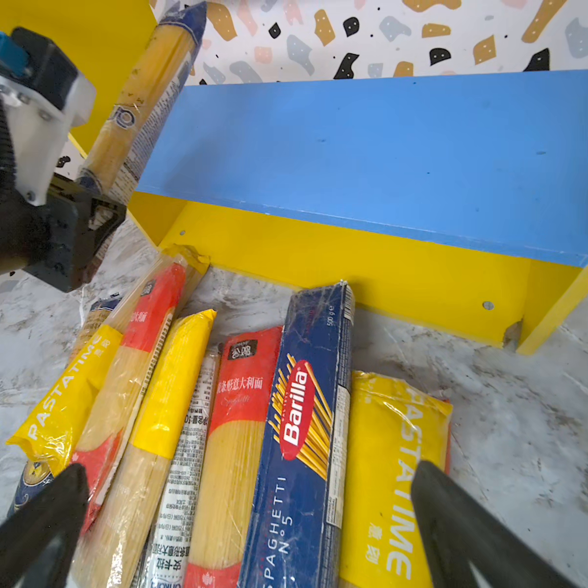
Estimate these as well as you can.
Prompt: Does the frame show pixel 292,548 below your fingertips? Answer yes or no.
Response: Yes.

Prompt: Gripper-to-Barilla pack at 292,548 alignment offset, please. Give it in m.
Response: Right 0.031 m and down 0.164 m.

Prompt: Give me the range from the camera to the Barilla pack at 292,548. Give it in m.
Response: About 0.228 m.

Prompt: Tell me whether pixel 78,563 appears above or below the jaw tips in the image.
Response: Below.

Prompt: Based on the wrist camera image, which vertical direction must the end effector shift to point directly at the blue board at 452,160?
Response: Up.

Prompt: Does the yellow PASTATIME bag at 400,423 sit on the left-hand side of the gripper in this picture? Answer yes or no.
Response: No.

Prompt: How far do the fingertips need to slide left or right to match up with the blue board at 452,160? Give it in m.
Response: Right 0.177 m.

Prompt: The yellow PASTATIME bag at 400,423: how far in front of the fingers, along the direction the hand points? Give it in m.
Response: About 0.134 m.

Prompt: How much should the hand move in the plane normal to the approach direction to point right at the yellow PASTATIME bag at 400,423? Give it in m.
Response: Right 0.126 m and down 0.126 m.

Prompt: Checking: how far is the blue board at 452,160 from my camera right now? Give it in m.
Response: About 0.283 m.

